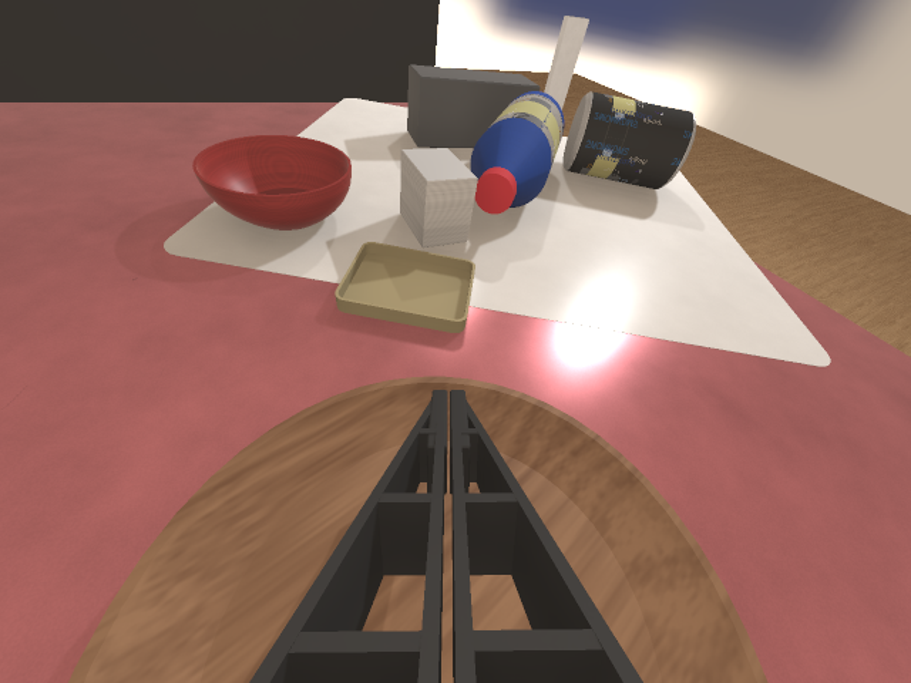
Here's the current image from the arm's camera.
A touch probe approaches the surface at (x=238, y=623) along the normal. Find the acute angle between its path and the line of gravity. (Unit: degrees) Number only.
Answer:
0
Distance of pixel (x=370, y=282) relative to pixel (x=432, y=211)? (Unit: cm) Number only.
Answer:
6.6
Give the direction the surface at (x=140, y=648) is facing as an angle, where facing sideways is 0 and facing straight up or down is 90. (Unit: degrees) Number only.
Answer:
60
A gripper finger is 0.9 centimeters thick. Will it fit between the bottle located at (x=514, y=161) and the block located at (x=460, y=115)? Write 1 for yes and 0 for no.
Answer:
1
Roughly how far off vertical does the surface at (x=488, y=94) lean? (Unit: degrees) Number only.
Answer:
0
